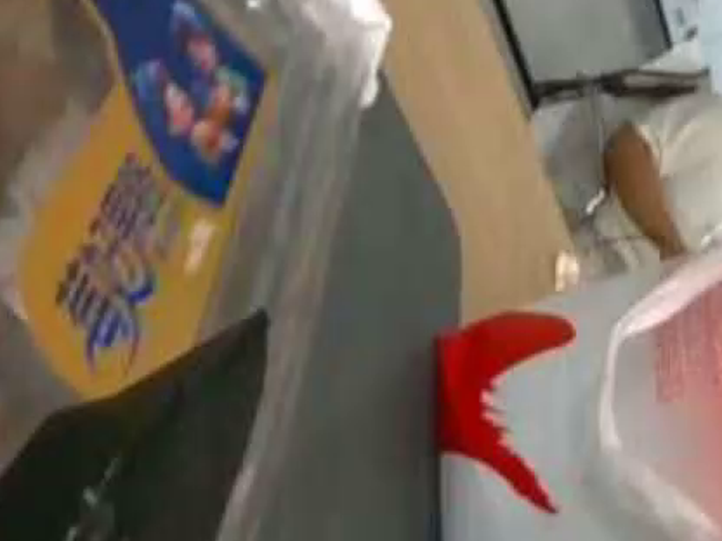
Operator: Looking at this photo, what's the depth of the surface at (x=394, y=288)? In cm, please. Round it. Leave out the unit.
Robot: 44
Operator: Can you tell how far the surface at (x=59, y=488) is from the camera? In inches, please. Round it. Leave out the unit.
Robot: 3
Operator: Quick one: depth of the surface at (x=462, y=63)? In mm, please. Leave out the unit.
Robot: 652
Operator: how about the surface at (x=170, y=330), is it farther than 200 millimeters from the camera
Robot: Yes
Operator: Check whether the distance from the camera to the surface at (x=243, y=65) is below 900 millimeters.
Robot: Yes
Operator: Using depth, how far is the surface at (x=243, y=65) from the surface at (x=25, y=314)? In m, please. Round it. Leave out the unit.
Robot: 0.15
